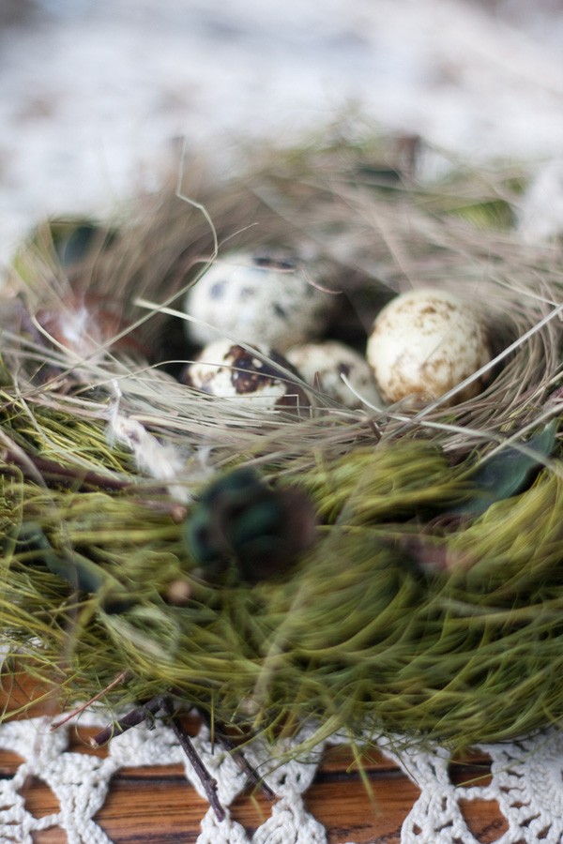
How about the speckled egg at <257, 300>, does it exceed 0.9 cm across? yes
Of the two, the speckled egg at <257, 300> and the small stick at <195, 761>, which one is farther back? The speckled egg is farther.
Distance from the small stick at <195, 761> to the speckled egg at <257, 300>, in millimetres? 101 mm or so.
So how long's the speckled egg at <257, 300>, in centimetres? Probably 3.4 cm.
